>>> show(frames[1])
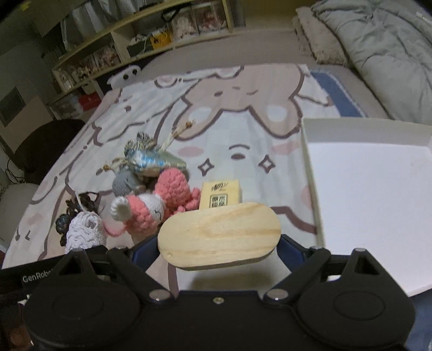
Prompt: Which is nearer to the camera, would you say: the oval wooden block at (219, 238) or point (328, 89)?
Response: oval wooden block at (219, 238)

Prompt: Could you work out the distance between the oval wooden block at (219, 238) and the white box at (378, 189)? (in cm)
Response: 25.6

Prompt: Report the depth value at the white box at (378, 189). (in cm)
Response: 22.8

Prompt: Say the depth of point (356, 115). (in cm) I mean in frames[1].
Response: 33.6

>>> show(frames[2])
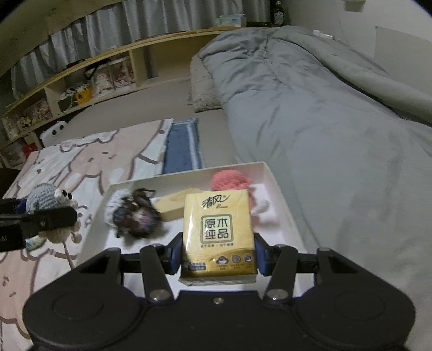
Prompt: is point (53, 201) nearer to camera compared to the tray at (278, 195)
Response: Yep

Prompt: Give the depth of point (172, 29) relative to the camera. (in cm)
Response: 101.8

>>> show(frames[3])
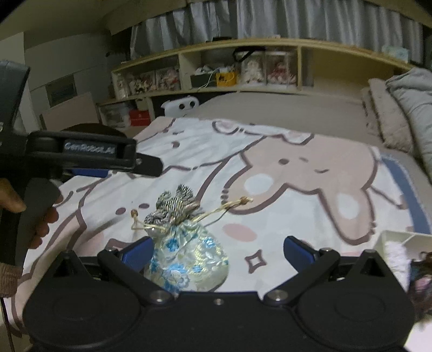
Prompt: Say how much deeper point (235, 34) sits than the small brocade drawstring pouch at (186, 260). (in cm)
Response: 85.1

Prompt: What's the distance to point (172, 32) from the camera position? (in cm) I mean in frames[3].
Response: 120.1

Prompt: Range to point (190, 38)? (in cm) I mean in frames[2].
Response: 103.2

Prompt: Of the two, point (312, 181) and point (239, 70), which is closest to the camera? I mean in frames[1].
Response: point (312, 181)

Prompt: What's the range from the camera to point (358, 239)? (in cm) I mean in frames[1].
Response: 19.7

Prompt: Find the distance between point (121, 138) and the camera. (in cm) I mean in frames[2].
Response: 58.6

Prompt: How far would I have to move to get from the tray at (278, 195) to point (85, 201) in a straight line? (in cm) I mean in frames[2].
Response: 42.1

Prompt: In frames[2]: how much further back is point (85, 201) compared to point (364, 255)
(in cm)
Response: 24.9

